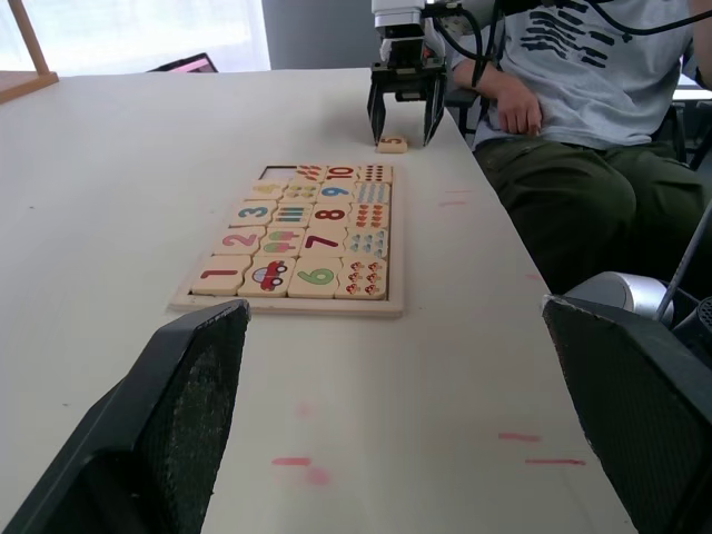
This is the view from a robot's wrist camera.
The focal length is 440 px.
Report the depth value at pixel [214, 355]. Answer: approximately 7.8 centimeters
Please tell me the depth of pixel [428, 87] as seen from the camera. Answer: approximately 43.5 centimeters
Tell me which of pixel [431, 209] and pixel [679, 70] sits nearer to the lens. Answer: pixel [431, 209]
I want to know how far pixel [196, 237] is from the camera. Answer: approximately 30.7 centimeters
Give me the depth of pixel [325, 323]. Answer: approximately 23.4 centimeters
